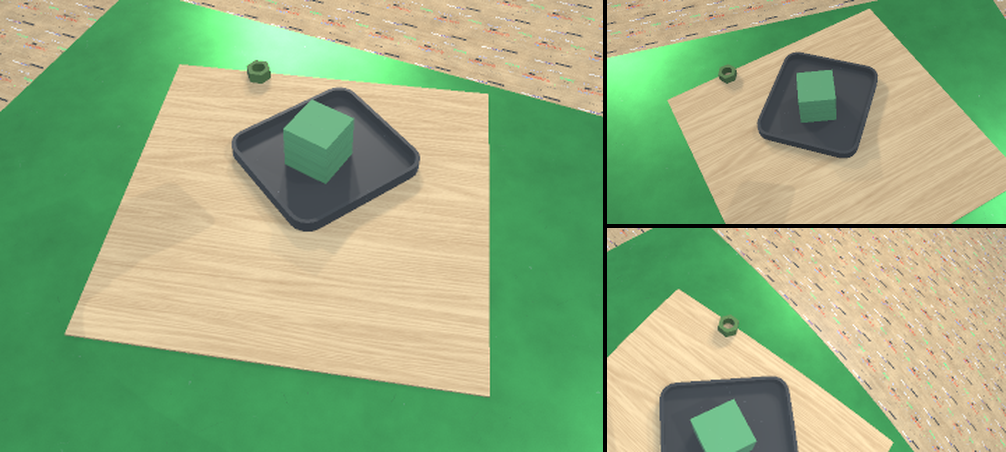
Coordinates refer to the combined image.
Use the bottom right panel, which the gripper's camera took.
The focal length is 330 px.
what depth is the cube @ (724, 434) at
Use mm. 326 millimeters
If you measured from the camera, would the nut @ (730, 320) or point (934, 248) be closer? The nut @ (730, 320)
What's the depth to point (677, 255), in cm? 49.9 centimeters
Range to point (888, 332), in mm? 1732 millimeters
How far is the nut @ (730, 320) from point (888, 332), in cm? 139.2 centimeters
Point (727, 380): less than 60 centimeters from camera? Yes
